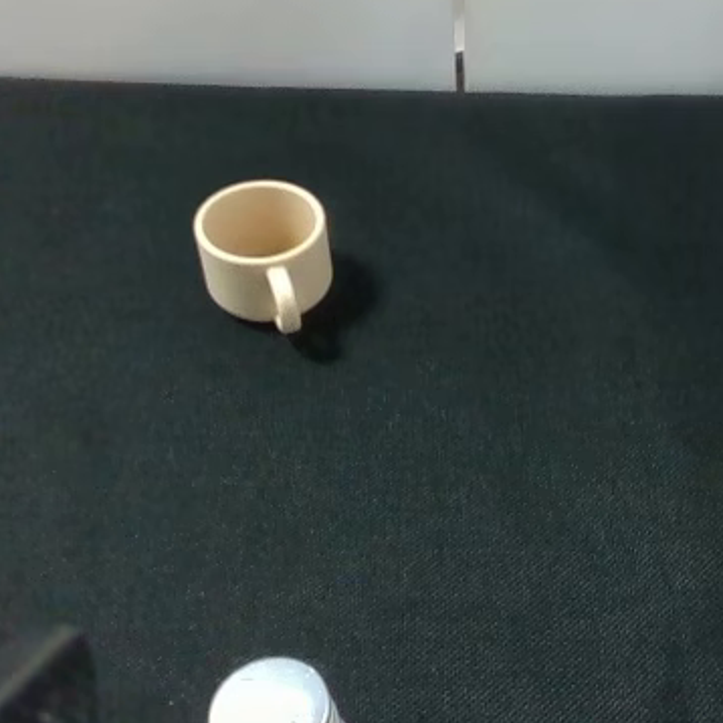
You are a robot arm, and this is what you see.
> Let me know the depth of the small cup @ [261, 229].
1. 103.7 cm 2. 55.4 cm
2
> Can you estimate how wide the small cup @ [261, 229] actually is?
1. 11.1 cm 2. 5.3 cm
2
